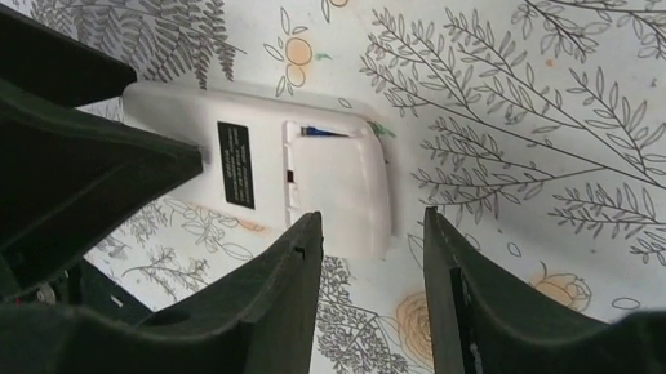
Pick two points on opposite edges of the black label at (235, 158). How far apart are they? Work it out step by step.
True size ≈ 3.6 cm
Edges: (232, 124), (240, 205)
Size in pixels = √((240 - 232)² + (205 - 124)²) = 81 px
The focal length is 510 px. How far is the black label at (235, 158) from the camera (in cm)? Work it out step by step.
Distance from the camera = focal length × true size / size in pixels = 510 × 3.6 / 81 = 22.7 cm
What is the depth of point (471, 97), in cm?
17.2
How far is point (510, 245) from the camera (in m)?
0.181
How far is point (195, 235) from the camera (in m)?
0.271
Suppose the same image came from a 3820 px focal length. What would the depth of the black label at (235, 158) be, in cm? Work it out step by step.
Distance from the camera = focal length × true size / size in pixels = 3820 × 3.6 / 81 = 169.8 cm
